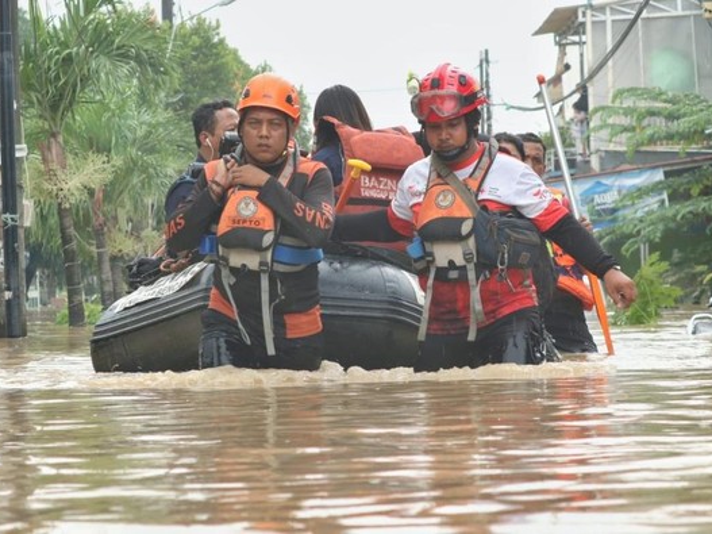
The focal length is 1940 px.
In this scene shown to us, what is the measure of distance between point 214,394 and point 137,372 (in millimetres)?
2573

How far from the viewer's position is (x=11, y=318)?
21.9m

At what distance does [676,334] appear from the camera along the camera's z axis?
16.1 metres

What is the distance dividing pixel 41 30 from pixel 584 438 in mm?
21772

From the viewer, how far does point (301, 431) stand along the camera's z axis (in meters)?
5.82

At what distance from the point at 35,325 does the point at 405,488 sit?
27.6 m

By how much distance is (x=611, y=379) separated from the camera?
8568 mm

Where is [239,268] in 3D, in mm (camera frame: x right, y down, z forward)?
(-506, 6, 8447)

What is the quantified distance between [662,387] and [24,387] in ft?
11.0

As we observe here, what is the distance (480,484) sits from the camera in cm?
424

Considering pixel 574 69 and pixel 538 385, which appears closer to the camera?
pixel 538 385

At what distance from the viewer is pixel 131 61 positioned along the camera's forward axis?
2695 cm

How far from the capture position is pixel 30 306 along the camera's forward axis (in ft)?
254

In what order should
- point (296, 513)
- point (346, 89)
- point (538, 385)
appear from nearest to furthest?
1. point (296, 513)
2. point (538, 385)
3. point (346, 89)

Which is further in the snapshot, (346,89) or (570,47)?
(570,47)

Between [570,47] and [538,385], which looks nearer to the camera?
[538,385]

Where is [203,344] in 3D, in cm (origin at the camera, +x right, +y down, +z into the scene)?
(-68, 34, 865)

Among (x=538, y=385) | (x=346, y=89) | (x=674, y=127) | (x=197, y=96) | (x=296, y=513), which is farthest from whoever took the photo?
(x=197, y=96)

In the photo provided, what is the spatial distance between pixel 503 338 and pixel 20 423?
229 centimetres

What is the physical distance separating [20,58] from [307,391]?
19103 millimetres

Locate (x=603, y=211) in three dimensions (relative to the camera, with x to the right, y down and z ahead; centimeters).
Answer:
(599, -134, 4681)

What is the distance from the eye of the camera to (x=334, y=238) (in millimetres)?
10035

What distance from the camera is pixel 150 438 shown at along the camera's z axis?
575cm
